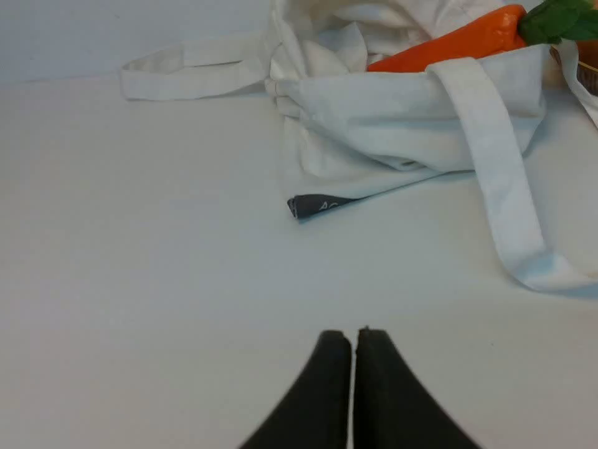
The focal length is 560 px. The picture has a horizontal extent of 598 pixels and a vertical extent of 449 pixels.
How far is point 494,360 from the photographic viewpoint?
26.4cm

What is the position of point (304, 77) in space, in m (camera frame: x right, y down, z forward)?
(0.004, -0.095, 0.364)

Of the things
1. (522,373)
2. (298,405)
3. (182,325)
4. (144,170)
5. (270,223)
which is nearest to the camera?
(298,405)

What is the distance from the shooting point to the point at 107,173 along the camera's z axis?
41.6 cm

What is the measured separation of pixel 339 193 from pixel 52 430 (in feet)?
0.659

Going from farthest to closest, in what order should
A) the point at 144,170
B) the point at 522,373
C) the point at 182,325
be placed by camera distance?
the point at 144,170, the point at 182,325, the point at 522,373

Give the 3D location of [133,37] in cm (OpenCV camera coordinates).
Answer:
(-14.9, -16.9, 52.8)

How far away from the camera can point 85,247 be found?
14.04 inches

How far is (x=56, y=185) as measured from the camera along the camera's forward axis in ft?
1.345

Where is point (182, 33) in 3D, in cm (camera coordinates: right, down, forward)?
(-10.5, -17.3, 52.5)

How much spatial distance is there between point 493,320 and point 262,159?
0.674 ft

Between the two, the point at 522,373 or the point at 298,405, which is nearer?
the point at 298,405

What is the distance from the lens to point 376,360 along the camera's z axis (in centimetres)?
9.8

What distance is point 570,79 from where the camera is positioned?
394 mm

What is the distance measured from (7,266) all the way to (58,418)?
121 millimetres

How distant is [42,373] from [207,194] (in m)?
0.150

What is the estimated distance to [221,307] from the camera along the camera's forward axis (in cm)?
30.8

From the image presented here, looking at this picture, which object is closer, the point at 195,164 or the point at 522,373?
the point at 522,373

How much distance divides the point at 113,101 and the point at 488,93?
13.14 inches

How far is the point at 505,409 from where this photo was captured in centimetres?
24.5

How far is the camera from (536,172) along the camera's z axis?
1.209ft

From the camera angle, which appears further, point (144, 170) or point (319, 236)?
point (144, 170)
